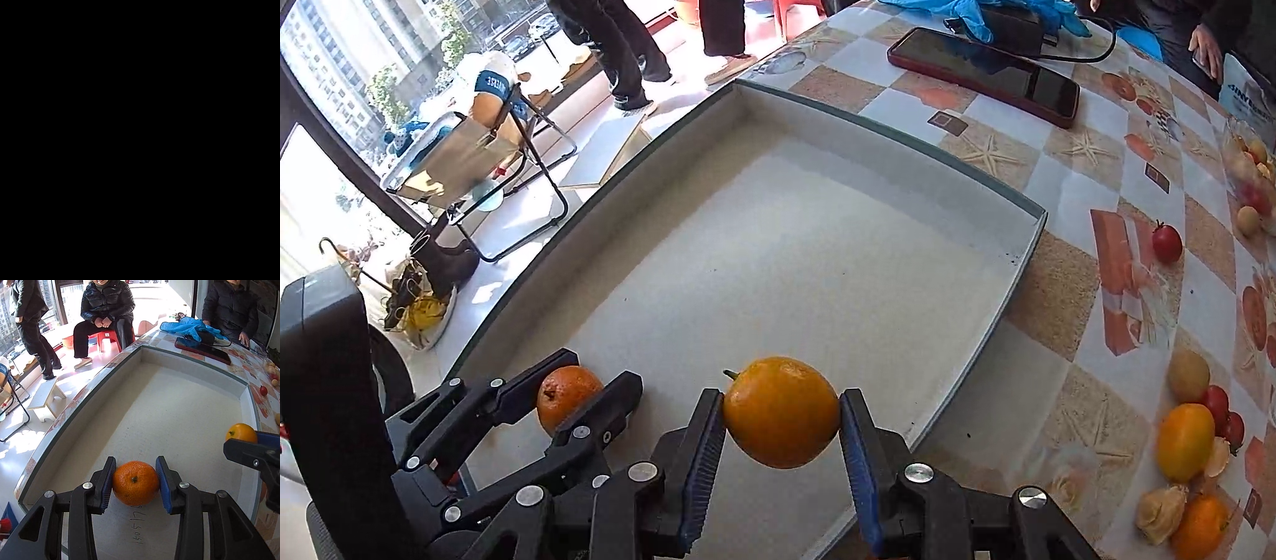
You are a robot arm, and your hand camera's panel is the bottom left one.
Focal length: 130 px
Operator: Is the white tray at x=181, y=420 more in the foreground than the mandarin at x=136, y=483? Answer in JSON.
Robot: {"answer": false}
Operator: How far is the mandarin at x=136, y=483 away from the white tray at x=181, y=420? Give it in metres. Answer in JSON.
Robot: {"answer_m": 0.103}
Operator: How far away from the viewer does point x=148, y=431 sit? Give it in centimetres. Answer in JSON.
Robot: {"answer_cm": 14.9}
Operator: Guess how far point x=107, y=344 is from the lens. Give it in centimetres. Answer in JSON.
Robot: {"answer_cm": 146.8}
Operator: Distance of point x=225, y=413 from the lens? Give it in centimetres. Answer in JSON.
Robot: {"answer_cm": 16.9}
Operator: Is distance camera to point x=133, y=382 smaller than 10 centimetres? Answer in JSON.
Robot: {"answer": false}
